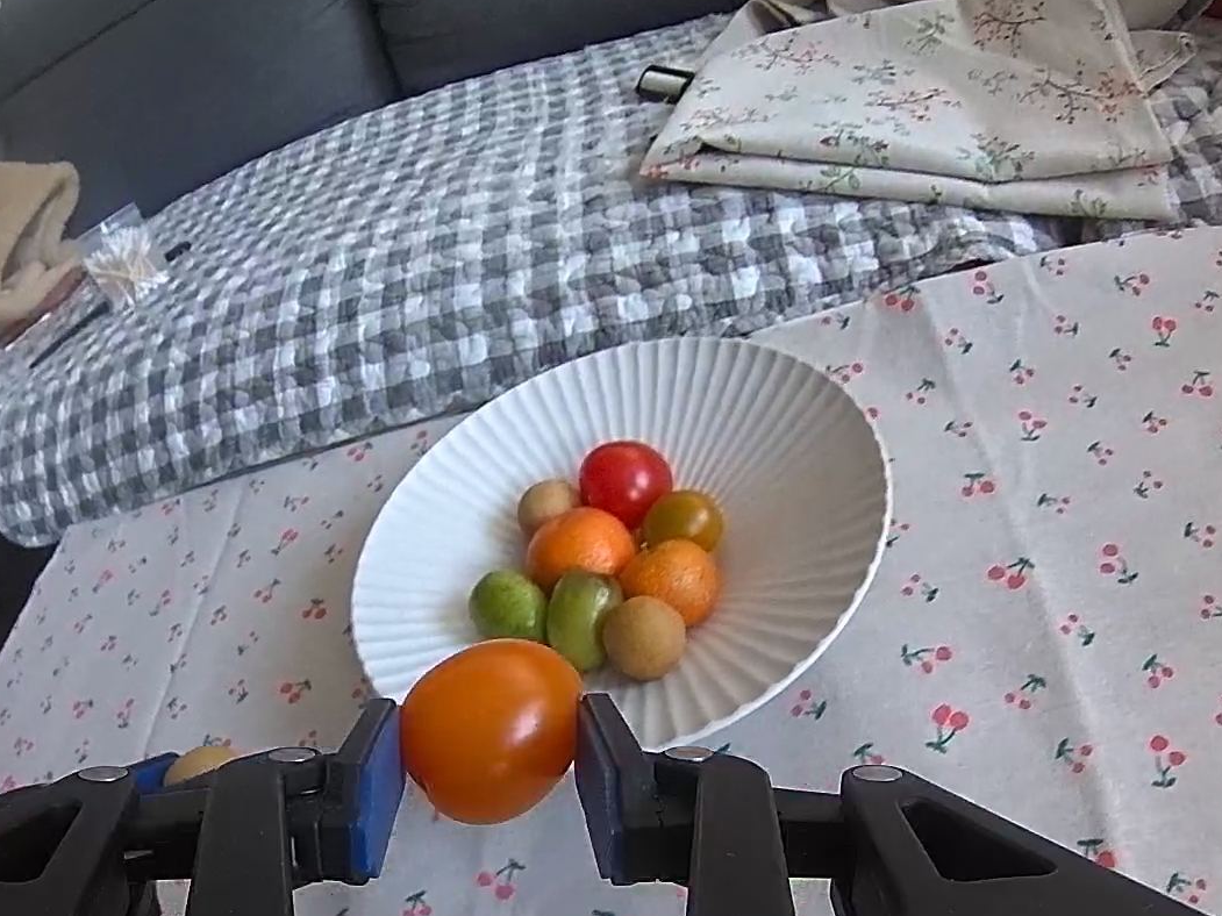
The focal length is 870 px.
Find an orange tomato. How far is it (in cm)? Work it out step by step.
Position in the image: (591, 541)
Edges: (526, 558), (629, 533)
Apparent size = sqrt((629 - 526)^2 + (558 - 533)^2) = 106 px
Actual size ≈ 4.0 cm
Distance = focal length * actual size / apparent size = 870 * 4.0 / 106 = 32.8 cm
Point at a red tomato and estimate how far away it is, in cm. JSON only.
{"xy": [487, 724], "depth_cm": 12.8}
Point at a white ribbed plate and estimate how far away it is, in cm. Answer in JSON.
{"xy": [745, 421], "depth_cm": 35.2}
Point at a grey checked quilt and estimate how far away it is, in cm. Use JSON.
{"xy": [404, 263], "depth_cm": 51.8}
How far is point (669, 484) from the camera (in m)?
0.348
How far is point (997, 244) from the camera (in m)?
0.356
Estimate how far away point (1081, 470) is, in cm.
28.6
